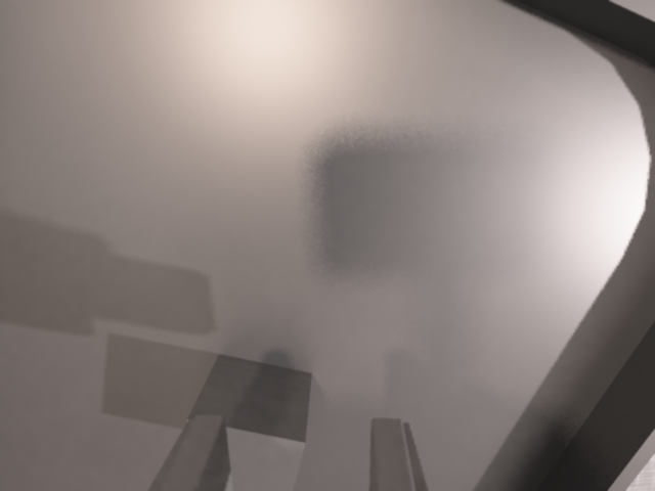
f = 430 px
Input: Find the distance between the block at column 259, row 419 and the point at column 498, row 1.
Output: The segment joining the block at column 259, row 419 and the point at column 498, row 1 has a length of 132 mm.
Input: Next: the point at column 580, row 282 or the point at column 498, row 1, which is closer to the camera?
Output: From the camera's viewpoint, the closer of the point at column 580, row 282 and the point at column 498, row 1 is the point at column 498, row 1.
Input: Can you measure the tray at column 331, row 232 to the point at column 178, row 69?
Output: The direct distance between the tray at column 331, row 232 and the point at column 178, row 69 works out to 64 mm.
